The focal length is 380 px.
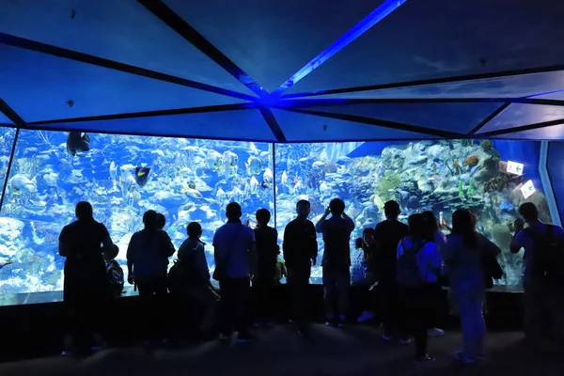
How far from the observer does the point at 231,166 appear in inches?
571

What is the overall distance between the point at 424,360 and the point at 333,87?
130 inches

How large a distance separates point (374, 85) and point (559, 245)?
279 centimetres

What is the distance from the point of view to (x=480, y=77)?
440 cm

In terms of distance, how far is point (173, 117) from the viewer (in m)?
6.39

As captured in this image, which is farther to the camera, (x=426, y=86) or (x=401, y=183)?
(x=401, y=183)

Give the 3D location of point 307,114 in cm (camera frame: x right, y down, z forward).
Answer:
(44, -125, 638)

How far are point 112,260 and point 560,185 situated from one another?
474 inches

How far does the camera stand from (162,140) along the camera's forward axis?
78.9 feet

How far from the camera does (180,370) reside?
11.7ft

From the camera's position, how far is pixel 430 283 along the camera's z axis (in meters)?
3.72

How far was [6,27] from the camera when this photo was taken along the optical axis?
323 cm

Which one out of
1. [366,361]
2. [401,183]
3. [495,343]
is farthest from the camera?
[401,183]

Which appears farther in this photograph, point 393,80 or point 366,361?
point 393,80

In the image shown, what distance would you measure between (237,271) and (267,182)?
28.0 feet

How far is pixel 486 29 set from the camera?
3.21 metres

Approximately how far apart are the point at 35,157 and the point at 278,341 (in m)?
23.8

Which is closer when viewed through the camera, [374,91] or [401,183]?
[374,91]

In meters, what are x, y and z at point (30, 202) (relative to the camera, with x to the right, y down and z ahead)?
(-13.95, 0.81, 20.98)

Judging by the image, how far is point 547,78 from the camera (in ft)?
14.7

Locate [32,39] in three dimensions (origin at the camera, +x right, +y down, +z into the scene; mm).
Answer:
(-2327, -1389, 3525)

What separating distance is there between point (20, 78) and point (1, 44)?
97 cm

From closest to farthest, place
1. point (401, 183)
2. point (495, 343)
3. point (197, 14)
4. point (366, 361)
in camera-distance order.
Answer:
point (197, 14)
point (366, 361)
point (495, 343)
point (401, 183)
